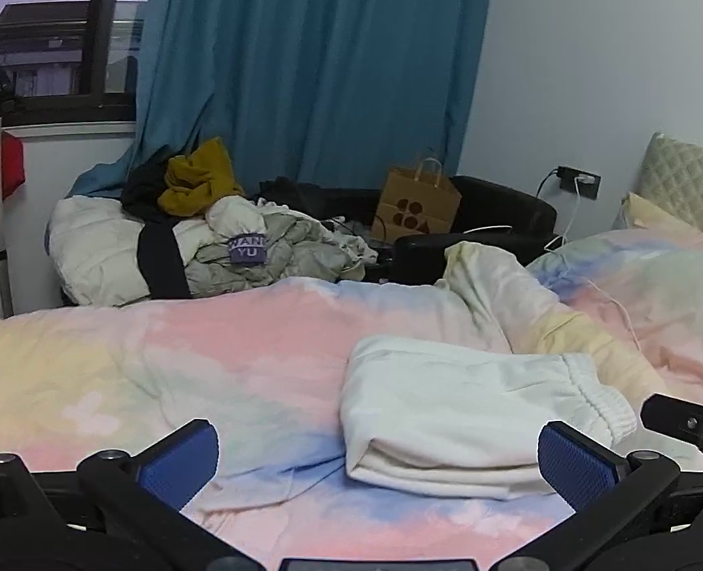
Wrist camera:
Query: Which one's nearer, the spot at pixel <33, 497> or the spot at pixel <156, 224>? Answer in a sentence.
Result: The spot at pixel <33, 497> is closer.
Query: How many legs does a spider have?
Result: Eight legs
Query: From the viewpoint of this shot, is the spot at pixel <10, 351> under 0.9 meters away? (Y/N)
Result: Y
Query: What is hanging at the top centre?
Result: It is a blue curtain.
Query: which one closer to camera, the paper bag at <418, 205> or the pastel duvet at <40, 375>? Tell me briefly.
Result: The pastel duvet, by the look of it.
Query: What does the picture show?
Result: It shows a bedroom seen from a gripper camera, with a folded white garment on a pastel bed and a heap of clothes behind it.
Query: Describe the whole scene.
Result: A folded white garment lies on a bed with pastel, multicoloured bedding, with the blue-padded jaws of a gripper in the foreground. Behind the bed, a pile of clothes and a brown paper bag sit in front of a blue curtain. There is a window at the upper left and a black wall socket with a cable on the right.
Query: For this image, determine the depth of the spot at pixel <298, 382>. Give it in meters. No need to be exact. Tell me briefly.
Result: Roughly 0.7 meters from the viewpoint.
